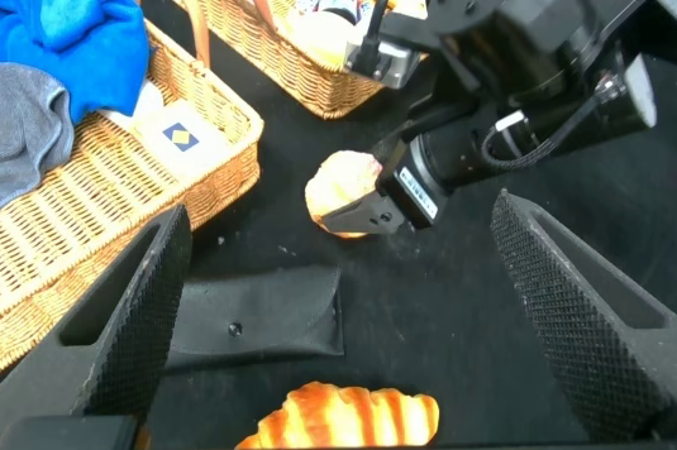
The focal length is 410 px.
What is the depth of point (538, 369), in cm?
33.3
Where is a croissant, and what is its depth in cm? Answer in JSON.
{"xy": [342, 417], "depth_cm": 25.9}
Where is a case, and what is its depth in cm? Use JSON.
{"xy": [248, 330], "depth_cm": 29.4}
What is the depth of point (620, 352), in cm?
7.3
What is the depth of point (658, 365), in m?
0.068
